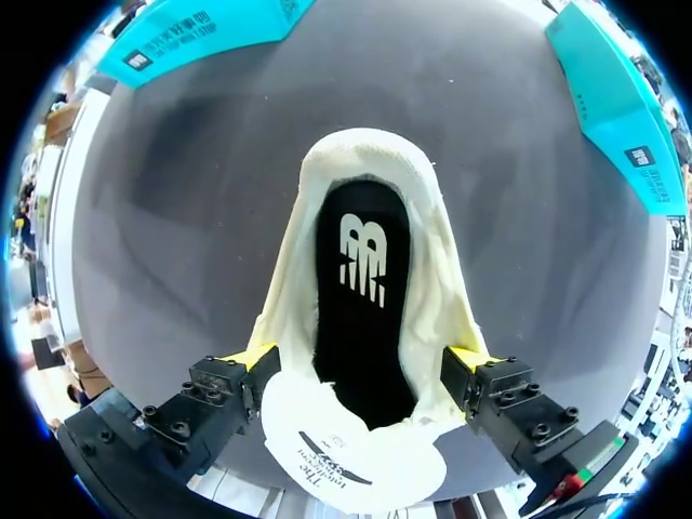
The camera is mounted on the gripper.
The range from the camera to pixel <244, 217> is 180 mm.
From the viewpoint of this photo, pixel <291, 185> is 177 mm away.
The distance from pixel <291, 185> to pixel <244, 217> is 51 mm.
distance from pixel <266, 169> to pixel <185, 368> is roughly 254 mm
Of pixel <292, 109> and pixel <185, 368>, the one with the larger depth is pixel <185, 368>.
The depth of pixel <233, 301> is 188 mm.
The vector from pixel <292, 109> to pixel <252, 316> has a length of 196 mm.
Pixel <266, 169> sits 175 mm from the camera.
